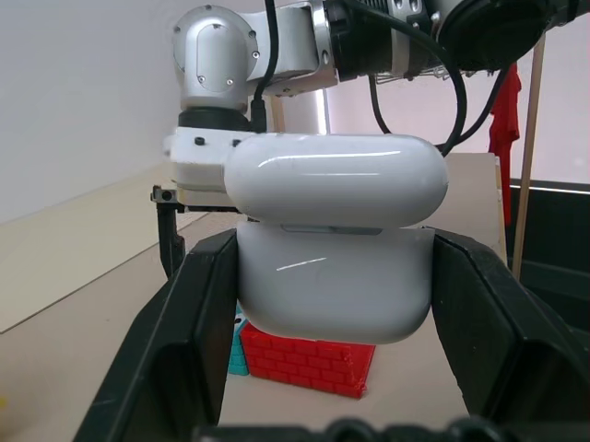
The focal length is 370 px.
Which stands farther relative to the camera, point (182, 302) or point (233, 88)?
point (233, 88)

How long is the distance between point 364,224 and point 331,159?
1.7 centimetres

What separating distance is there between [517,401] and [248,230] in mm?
65

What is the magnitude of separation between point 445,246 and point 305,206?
34mm

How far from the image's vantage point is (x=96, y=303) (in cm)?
32.8

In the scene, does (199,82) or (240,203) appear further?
(199,82)

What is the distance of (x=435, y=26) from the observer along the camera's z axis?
0.235m

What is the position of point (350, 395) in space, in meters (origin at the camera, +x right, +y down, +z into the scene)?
(0.030, 0.093, 0.192)

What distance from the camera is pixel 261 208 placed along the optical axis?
3.17 inches

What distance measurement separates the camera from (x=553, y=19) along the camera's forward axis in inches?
9.11

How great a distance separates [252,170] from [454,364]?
0.197 ft

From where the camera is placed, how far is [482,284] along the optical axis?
6.8 cm

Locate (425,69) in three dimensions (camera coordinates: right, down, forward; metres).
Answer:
(0.096, -0.112, 0.263)

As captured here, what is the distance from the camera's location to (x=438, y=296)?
0.087 metres

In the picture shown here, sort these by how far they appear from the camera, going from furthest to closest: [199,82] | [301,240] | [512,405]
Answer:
[199,82] > [301,240] > [512,405]

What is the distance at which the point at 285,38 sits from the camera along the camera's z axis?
0.250 meters

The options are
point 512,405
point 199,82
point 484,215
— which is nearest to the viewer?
point 512,405

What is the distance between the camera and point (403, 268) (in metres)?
0.086

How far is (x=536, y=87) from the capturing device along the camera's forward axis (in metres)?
0.732

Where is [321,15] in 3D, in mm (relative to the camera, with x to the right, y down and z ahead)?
(18, -142, 247)

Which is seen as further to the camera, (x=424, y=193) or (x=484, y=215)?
(x=484, y=215)

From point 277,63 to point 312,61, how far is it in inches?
0.99

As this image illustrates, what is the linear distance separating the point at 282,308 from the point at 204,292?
27 mm
